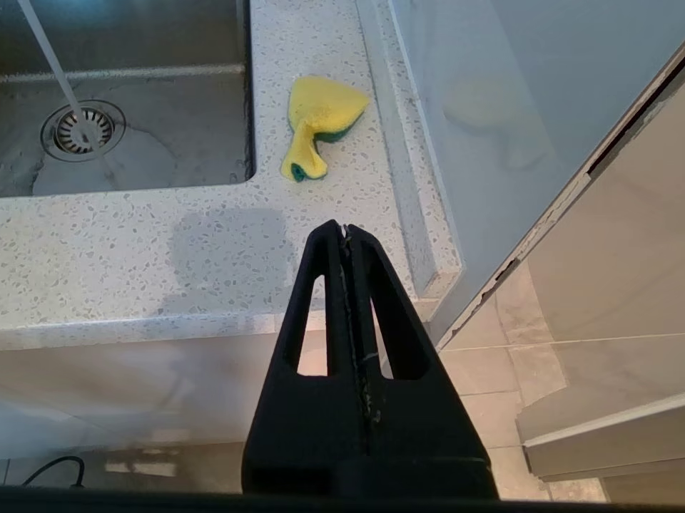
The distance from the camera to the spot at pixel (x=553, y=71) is 17 cm.
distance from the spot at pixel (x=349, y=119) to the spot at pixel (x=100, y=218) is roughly 19 cm
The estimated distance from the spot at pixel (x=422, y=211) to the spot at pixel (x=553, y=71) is 12 cm.
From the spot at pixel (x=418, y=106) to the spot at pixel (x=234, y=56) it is 43 cm.
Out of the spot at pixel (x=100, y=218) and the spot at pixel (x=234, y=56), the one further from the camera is the spot at pixel (x=234, y=56).
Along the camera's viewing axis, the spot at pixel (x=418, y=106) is 31 cm out.
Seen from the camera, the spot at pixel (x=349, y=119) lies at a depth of 33 cm.
